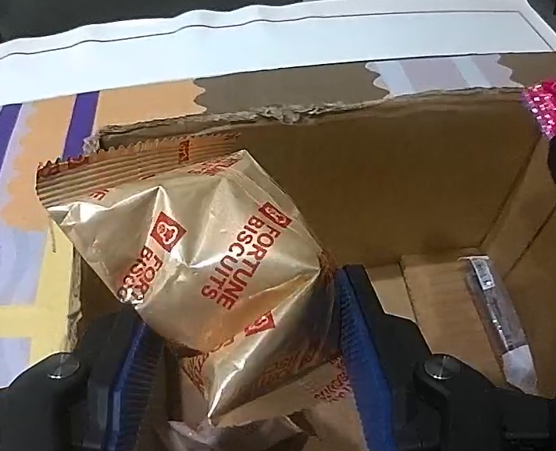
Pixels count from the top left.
Query: Can you tell how far pixel <282, 385> is from the camera?
[A] 10.8 inches
[B] 6.4 inches
[C] 3.8 inches
Result: C
Query: How much distance separates the camera from pixel <269, 164>?
[A] 13.6 inches
[B] 8.6 inches
Result: B
Query: Tell me how far into the scene pixel <549, 308> sits, measured from the camera.
[A] 9.8 inches
[B] 4.8 inches
Result: A
Query: camera to pixel <54, 333> distance pls
[A] 19.5 inches
[B] 32.9 inches
[C] 11.6 inches
[D] 55.4 inches
Result: C
